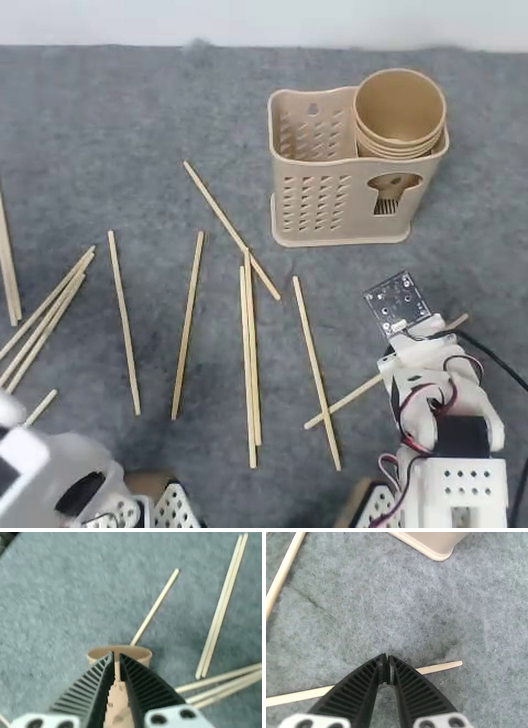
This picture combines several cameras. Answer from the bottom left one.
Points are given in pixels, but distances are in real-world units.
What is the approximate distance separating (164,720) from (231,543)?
27.1 cm

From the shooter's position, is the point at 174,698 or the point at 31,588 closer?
the point at 174,698

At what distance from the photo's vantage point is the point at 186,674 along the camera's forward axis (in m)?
0.261

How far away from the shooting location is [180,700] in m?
0.085

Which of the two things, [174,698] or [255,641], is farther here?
[255,641]

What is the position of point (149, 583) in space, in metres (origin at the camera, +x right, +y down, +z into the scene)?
(0.032, -0.067, 0.273)

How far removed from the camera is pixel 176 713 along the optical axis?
74 millimetres

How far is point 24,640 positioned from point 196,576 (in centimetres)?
28.0

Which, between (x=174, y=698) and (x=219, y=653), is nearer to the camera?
(x=174, y=698)

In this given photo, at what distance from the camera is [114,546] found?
0.289 metres

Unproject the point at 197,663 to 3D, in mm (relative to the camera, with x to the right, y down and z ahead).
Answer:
(98, 48, 260)

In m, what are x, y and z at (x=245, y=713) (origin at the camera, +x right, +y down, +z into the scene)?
(0.157, 0.113, 0.247)

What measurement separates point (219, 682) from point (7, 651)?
32.8cm

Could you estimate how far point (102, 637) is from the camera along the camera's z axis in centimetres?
28.3

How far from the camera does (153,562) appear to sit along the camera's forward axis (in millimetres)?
276

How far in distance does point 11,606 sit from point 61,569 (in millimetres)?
108

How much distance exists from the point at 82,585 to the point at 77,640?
8.5 centimetres

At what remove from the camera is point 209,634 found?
0.258m

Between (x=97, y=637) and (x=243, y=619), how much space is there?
0.212m

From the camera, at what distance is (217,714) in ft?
0.820

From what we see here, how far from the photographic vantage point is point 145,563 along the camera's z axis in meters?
0.276
